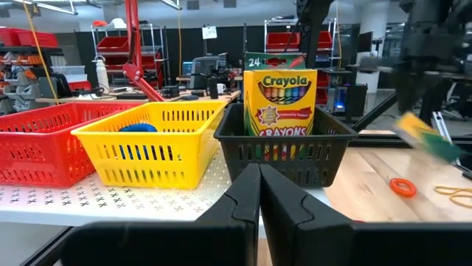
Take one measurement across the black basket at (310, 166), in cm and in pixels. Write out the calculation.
Actual size ≈ 10.3 cm
Edges: (217, 139), (345, 150)
Size in the image = sqrt((345 - 217)^2 + (150 - 139)^2) = 128 px
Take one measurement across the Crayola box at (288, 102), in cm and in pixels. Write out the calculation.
Actual size ≈ 7.4 cm
Edges: (244, 102), (314, 102)
Size in the image = 314 - 244 = 70 px
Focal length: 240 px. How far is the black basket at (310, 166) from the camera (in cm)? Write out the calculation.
Distance from the camera = focal length * actual size / size in the image = 240 * 10.3 / 128 = 19.3 cm
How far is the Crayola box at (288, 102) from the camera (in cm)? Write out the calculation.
Distance from the camera = focal length * actual size / size in the image = 240 * 7.4 / 70 = 25.4 cm
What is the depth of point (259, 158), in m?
0.196
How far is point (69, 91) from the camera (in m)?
2.239
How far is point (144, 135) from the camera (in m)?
0.190
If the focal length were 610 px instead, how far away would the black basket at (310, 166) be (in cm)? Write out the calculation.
Distance from the camera = focal length * actual size / size in the image = 610 * 10.3 / 128 = 49.1 cm
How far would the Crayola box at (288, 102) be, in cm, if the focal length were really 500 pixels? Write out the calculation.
Distance from the camera = focal length * actual size / size in the image = 500 * 7.4 / 70 = 52.9 cm
